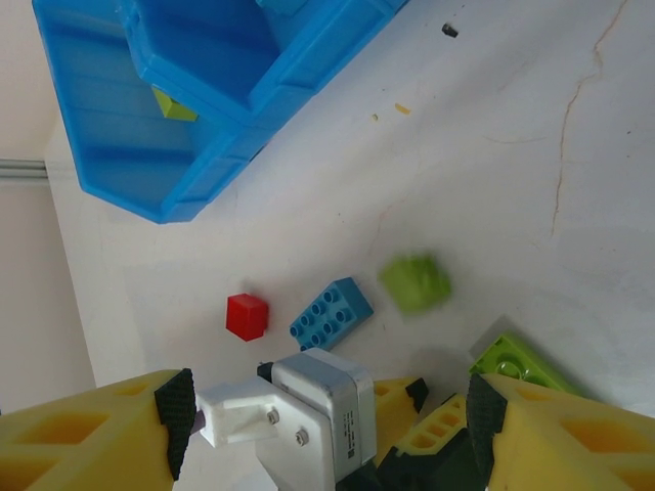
Prompt: If a robot sorting these two by position mixed up its rule and ordered them left-to-right instead of right-to-left, which comes first, the blue lego near 340,309 or the lime green brick near 508,357?
A) the lime green brick
B) the blue lego
Response: B) the blue lego

Prompt: Which direction, right or left as seen in the image, should the lime green brick near 508,357 be nudged to get it closer to the blue lego near 340,309?
A) left
B) right
Response: A) left

